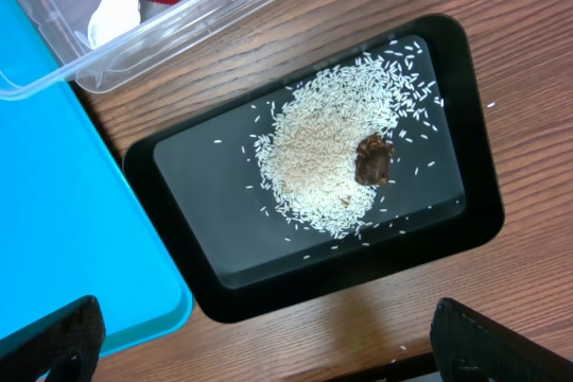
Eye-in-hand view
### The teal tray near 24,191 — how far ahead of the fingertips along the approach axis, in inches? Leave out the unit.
8.9

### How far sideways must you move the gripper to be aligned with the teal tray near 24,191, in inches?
left: 9.2

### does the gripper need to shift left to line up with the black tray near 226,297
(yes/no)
yes

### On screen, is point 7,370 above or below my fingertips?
below

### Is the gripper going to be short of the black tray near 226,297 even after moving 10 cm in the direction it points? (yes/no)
yes

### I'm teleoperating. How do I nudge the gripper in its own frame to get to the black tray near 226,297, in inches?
left: 1.6, then down: 6.8, then forward: 7.9

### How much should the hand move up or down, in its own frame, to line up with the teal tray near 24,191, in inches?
down: 2.6

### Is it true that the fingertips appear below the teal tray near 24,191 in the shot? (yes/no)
yes

